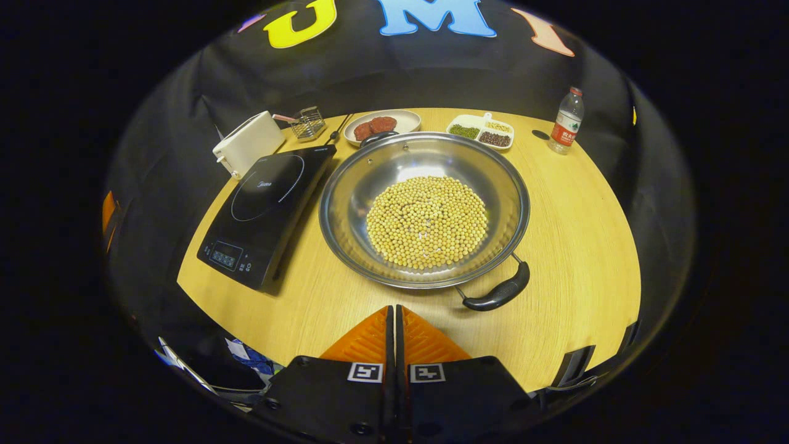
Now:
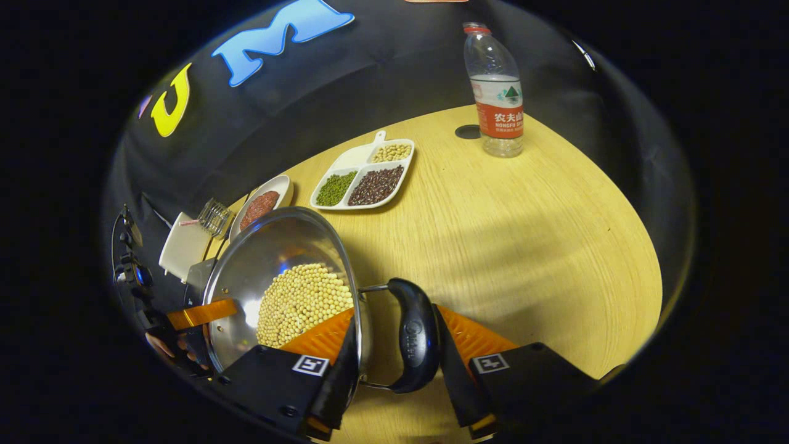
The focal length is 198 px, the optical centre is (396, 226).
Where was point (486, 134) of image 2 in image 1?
[554, 139]
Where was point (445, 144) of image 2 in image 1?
[527, 135]
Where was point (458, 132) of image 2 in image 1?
[533, 132]
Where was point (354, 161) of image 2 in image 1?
[473, 122]
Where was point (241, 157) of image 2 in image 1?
[354, 86]
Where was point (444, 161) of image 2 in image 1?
[528, 143]
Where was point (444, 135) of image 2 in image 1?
[526, 130]
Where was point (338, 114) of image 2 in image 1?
[456, 88]
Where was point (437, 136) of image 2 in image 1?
[521, 129]
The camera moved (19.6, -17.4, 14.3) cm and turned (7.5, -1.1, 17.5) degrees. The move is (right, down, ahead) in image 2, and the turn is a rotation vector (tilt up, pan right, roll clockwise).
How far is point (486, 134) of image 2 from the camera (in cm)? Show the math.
Match in image 1: (554, 139)
Lens distortion: too large to triangulate
Estimated depth ≈ 21.3 cm
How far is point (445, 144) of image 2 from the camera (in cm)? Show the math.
Match in image 1: (527, 135)
Lens distortion: too large to triangulate
Estimated depth ≈ 30.0 cm
